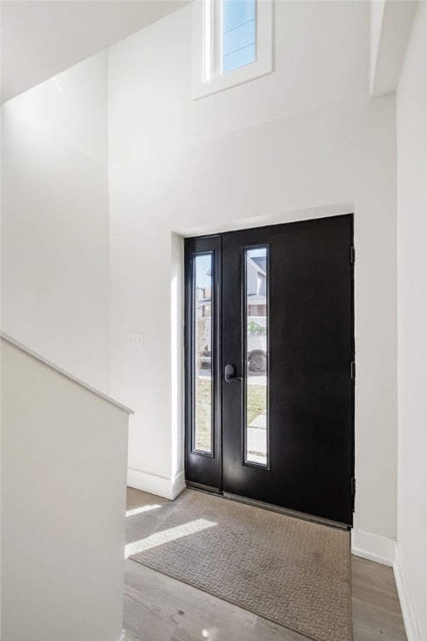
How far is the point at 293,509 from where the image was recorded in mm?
2160

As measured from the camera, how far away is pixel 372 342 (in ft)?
5.85

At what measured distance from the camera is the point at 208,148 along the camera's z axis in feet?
7.36

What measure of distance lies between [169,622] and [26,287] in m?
1.99

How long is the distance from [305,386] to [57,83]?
2.81 metres

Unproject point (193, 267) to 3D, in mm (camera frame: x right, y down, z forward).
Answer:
(-168, -435, 2494)

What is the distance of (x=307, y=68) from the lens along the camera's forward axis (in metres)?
1.94

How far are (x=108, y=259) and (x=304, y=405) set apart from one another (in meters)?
1.98

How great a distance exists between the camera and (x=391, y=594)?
1.54 m

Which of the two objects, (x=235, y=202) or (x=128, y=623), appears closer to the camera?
(x=128, y=623)

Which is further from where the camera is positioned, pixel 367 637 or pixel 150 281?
pixel 150 281

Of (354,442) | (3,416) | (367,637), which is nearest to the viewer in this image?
(3,416)

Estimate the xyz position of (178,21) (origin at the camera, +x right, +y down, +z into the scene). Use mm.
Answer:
(-265, -2292, 2330)

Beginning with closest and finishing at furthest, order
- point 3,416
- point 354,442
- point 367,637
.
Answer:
point 3,416 → point 367,637 → point 354,442

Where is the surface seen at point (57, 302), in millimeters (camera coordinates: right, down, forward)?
(-1129, -130, 2207)

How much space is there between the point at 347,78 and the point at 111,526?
265 centimetres

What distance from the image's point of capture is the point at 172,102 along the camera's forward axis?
7.83 ft

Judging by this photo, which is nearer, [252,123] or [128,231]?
[252,123]

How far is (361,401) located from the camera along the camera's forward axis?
5.95 ft

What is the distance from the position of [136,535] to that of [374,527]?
57.7 inches

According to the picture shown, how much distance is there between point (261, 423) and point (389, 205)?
1.65m

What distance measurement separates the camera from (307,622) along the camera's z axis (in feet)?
4.55

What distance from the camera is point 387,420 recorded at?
1.75 m
